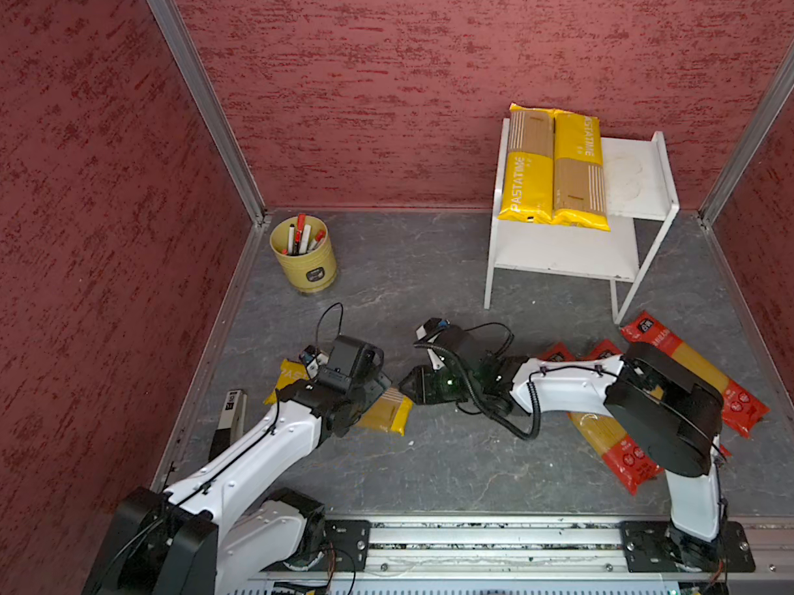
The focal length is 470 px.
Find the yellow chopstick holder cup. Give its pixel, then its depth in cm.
(302, 246), 102.1 cm
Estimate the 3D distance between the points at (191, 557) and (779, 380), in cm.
108.1
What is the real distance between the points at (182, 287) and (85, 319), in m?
0.251
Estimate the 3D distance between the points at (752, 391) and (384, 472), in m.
0.723
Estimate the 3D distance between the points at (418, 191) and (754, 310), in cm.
85.1
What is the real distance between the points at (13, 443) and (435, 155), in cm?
86.4
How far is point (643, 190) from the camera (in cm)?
80.8
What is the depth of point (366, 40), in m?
0.910
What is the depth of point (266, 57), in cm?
94.3
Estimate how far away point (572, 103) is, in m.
1.012
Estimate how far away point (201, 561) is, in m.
0.407
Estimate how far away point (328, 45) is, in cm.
91.7
